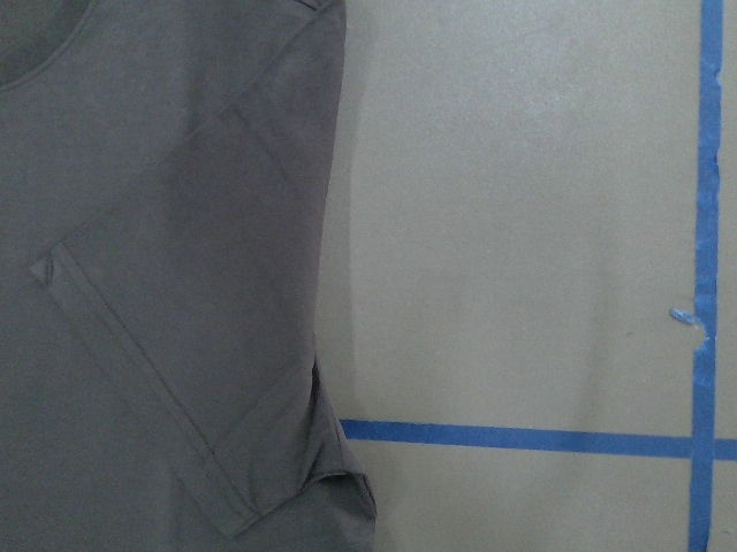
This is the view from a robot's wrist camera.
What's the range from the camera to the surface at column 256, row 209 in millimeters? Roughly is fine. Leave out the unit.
269

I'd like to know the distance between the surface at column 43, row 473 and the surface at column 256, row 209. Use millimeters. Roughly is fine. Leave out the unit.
178

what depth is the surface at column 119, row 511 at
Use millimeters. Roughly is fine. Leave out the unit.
271

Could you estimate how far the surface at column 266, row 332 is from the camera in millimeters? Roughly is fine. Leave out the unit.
264

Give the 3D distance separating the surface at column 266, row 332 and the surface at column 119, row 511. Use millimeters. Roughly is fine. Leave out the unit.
120

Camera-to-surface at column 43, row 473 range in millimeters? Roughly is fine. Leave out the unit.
277

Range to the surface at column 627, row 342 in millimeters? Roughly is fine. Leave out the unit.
252

